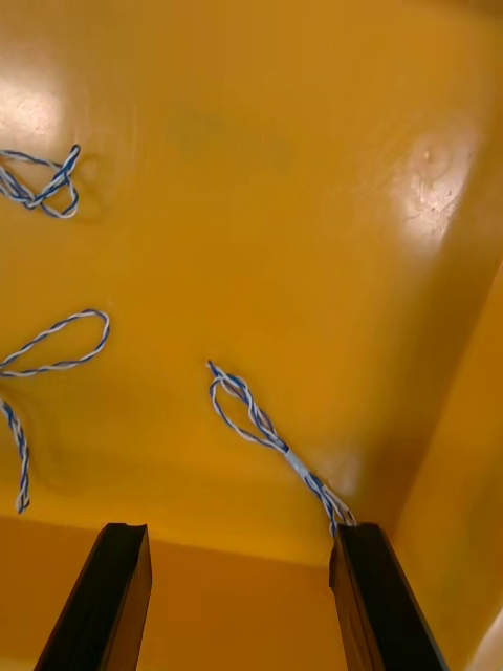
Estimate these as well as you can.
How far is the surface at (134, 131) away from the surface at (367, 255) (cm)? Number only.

10.9

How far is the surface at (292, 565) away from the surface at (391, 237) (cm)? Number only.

17.9

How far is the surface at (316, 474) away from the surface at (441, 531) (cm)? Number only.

6.1

